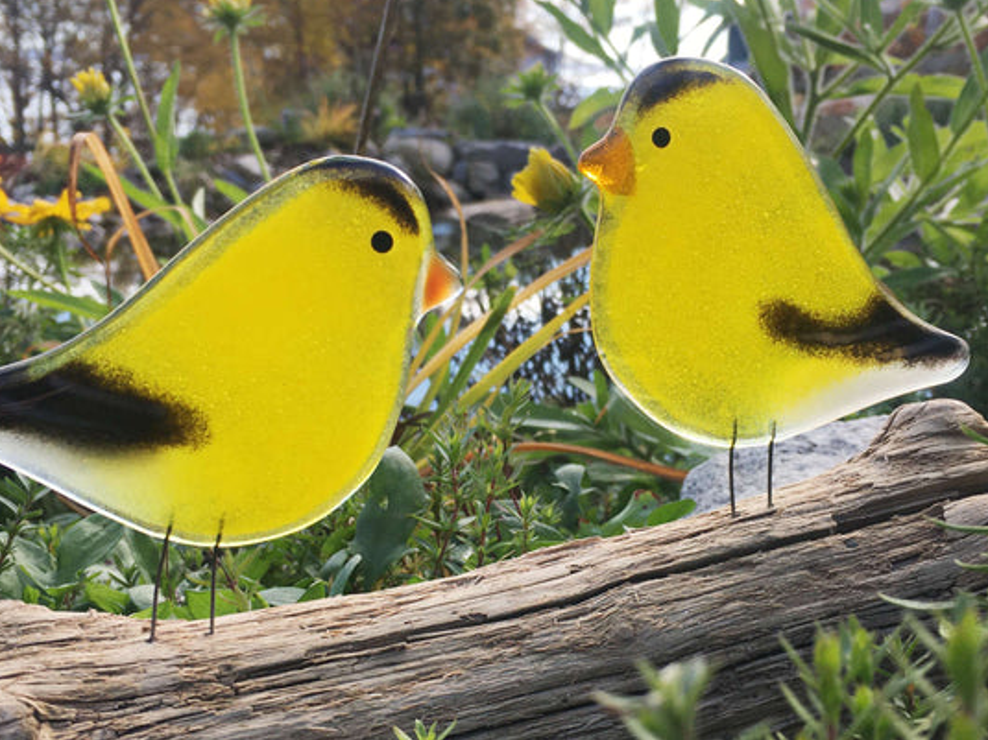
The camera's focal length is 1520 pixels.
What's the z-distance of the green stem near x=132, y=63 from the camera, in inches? 28.3 inches from the camera.
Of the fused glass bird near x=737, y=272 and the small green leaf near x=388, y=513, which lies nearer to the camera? Going with the fused glass bird.
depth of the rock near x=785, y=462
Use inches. 23.2 inches, roughly.
